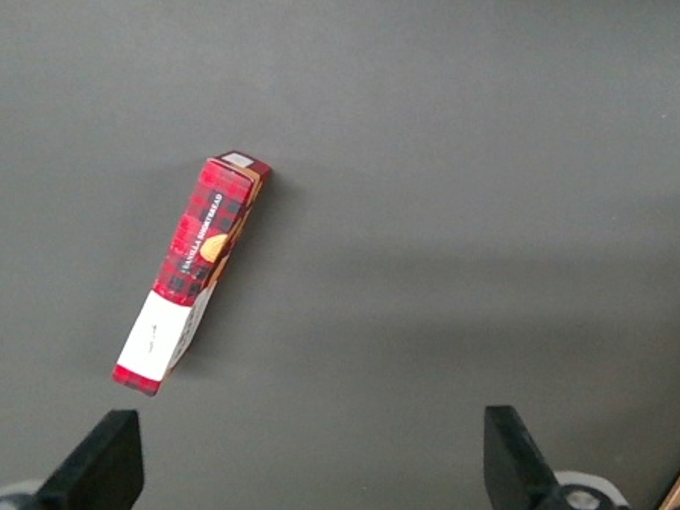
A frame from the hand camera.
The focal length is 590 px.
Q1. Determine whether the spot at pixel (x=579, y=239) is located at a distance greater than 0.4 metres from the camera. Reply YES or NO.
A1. YES

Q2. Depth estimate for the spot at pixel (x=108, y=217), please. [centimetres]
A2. ~55.8 centimetres

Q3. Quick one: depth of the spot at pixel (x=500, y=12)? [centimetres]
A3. ~51.3 centimetres

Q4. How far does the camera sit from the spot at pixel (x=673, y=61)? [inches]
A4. ~20.6 inches

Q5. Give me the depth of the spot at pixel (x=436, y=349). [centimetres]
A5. ~59.0 centimetres

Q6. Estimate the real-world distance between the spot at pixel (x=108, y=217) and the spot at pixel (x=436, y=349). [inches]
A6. ~13.4 inches

